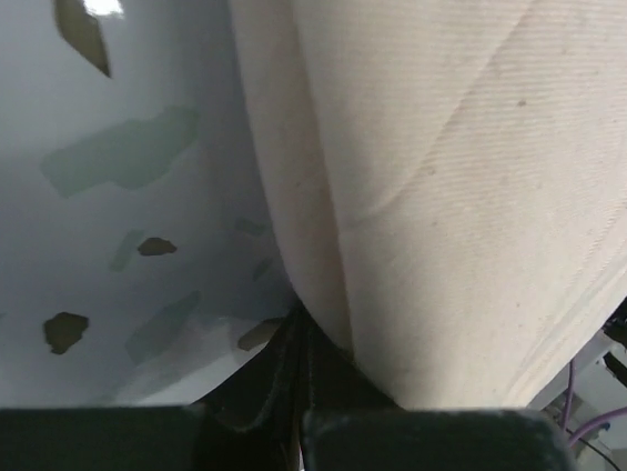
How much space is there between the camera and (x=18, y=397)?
0.093m

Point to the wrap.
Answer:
(467, 171)

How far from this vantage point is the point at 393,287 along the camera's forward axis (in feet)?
0.324

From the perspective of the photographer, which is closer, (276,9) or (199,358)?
(276,9)

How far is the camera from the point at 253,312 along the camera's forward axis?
13.0cm

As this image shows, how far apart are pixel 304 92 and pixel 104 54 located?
31 millimetres

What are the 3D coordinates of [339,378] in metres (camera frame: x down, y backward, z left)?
(0.029, -0.086, -0.005)

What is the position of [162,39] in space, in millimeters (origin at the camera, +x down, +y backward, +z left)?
(-29, -65, 22)

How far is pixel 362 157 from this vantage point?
0.080 m

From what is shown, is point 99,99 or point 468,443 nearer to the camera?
point 468,443

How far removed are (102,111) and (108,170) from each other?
0.035 ft

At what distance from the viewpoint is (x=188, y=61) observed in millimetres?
70

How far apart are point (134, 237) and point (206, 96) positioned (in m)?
0.031

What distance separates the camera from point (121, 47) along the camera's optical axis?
0.062m

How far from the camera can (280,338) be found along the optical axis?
112 mm

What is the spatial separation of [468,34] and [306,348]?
75 millimetres

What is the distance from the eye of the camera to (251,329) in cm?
13.6
